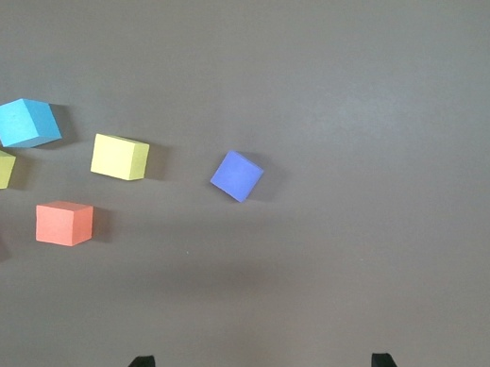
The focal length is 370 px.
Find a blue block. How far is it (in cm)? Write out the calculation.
Position in the image: (25, 123)
Edge pixels: (16, 100), (32, 146)
Apparent span = √((32 − 16)² + (146 − 100)²) = 49 px
True span ≈ 7.4 cm
Distance = focal length × true span / apparent span = 370 × 7.4 / 49 = 55.9 cm
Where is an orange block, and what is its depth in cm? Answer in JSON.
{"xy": [64, 222], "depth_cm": 58.7}
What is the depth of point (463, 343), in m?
0.68
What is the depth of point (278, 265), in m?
0.66
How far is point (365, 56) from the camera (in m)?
0.59
